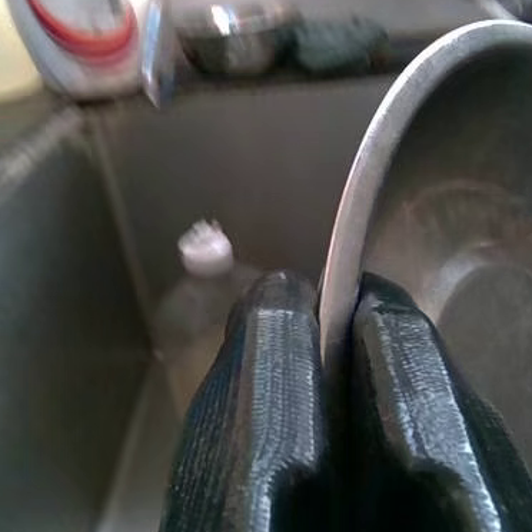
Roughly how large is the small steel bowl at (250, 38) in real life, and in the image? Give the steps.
Actual size ≈ 7.2 cm
Edges: (182, 43), (294, 36)
Apparent size = sqrt((294 - 182)^2 + (43 - 36)^2) = 112 px
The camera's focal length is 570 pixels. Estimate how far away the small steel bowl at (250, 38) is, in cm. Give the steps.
Distance from the camera = focal length * actual size / apparent size = 570 * 7.2 / 112 = 36.6 cm
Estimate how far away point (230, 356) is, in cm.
7.0
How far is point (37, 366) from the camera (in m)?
0.284
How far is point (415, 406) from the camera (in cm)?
6.2
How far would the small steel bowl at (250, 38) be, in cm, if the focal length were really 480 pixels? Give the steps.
Distance from the camera = focal length * actual size / apparent size = 480 * 7.2 / 112 = 30.9 cm
